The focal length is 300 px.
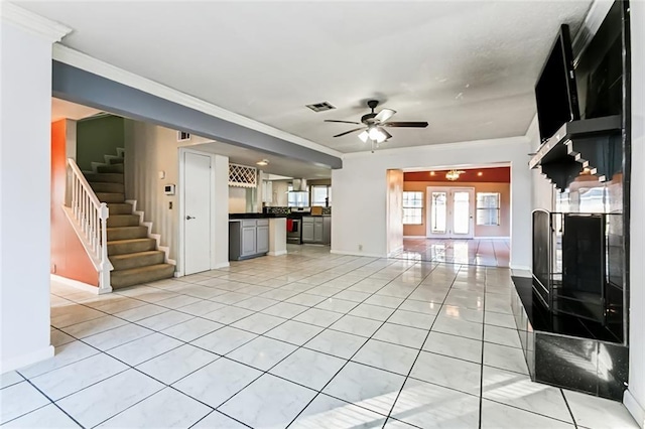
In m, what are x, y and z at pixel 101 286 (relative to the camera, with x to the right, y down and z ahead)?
(-3.04, 0.99, 4.13)

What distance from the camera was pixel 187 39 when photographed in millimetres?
2465

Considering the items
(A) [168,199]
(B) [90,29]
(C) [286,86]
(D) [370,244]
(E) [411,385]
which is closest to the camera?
(E) [411,385]

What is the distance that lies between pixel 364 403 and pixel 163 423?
3.61 ft

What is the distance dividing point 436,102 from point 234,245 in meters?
5.00

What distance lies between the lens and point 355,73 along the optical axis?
3031mm

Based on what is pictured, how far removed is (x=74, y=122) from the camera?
4945mm

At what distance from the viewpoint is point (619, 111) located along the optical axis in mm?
1813

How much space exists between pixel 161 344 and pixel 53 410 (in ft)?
2.78

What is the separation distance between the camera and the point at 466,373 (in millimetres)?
2100

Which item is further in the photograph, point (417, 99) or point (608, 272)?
point (417, 99)

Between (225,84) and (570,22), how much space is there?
10.1 feet

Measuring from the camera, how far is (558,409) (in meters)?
1.71

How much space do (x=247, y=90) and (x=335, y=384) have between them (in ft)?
10.1

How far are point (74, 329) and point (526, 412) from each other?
3.70m

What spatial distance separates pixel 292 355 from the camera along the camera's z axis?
2334 mm

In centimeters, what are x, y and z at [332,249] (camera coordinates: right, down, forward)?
(24, 88, 764)

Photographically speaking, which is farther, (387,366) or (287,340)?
(287,340)

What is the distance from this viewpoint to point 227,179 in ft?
20.0

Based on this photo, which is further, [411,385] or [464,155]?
[464,155]

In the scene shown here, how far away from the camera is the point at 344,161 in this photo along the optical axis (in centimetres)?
738

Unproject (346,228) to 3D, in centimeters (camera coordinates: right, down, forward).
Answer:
(58, 33, 739)

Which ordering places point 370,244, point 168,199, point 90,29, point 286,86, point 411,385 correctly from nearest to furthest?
1. point 411,385
2. point 90,29
3. point 286,86
4. point 168,199
5. point 370,244
